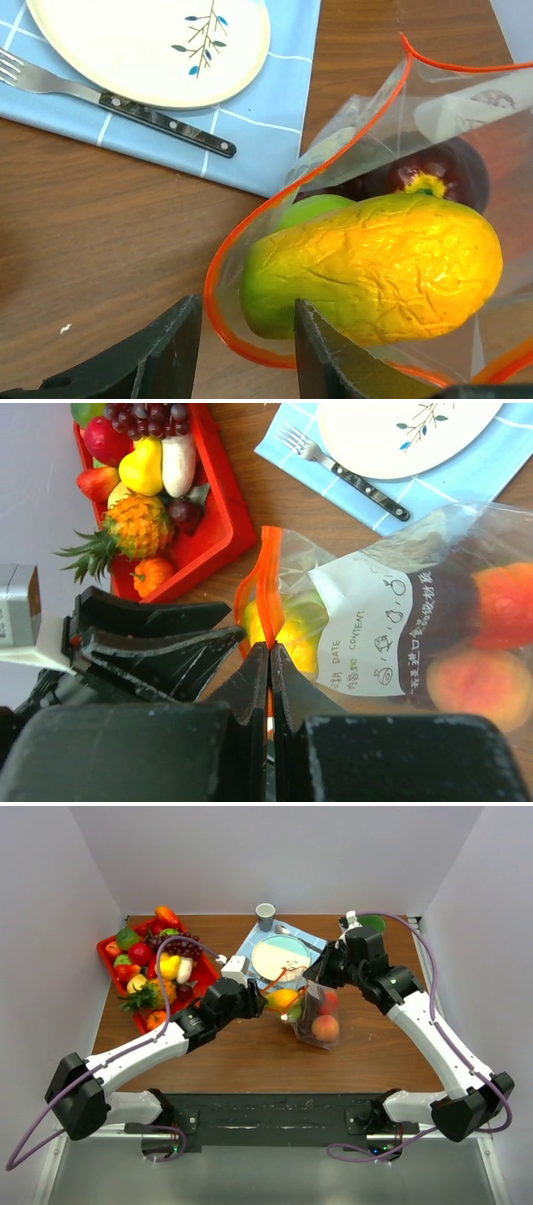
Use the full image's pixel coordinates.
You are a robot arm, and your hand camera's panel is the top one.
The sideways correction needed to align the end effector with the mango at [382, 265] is 5 centimetres right.
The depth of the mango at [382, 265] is 14 centimetres.
